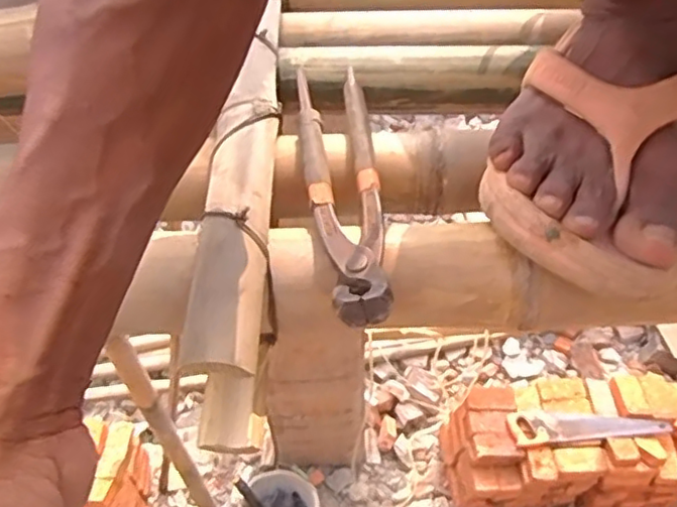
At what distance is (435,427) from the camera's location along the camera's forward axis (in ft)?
7.85

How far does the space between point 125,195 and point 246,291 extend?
0.08 m

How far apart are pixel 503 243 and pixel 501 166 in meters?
0.04

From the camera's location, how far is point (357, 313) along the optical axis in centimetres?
31.2

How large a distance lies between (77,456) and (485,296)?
0.22 m

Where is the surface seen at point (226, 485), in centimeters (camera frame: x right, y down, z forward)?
(-40.5, 83.9, 231.9)

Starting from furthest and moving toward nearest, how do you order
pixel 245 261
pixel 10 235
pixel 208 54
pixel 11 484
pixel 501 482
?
pixel 501 482 → pixel 245 261 → pixel 208 54 → pixel 10 235 → pixel 11 484

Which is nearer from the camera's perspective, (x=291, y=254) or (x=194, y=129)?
(x=194, y=129)

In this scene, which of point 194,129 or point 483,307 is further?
point 483,307

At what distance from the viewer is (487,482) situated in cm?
198.5

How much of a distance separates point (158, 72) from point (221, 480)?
228.0cm

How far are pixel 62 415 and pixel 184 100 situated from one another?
138mm

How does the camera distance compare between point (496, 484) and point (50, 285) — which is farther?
point (496, 484)

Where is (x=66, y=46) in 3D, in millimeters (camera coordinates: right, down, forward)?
(-108, -82, 255)

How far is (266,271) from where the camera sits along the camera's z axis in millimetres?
344

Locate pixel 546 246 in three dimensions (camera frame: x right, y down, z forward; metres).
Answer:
(0.102, -0.003, 0.318)

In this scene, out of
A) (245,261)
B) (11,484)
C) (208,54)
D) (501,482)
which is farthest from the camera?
(501,482)

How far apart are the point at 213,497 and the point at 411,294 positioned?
2.17m

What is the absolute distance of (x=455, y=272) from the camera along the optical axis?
1.149 feet

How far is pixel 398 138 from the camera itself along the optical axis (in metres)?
0.42

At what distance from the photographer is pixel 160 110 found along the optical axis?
26.8 cm

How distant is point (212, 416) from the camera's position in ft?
1.18

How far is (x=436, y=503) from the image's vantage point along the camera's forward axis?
7.324ft
